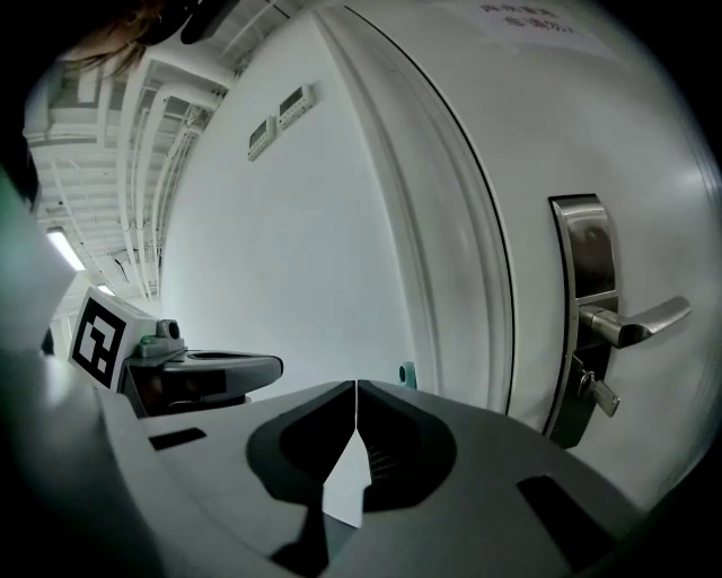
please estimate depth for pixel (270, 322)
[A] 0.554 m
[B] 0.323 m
B
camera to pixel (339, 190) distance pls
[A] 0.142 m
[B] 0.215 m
B
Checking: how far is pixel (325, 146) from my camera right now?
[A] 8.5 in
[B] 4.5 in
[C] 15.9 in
A
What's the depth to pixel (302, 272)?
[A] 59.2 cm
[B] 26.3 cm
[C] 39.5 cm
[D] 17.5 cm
B
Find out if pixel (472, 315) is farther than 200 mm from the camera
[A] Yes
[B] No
B
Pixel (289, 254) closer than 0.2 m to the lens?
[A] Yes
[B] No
B
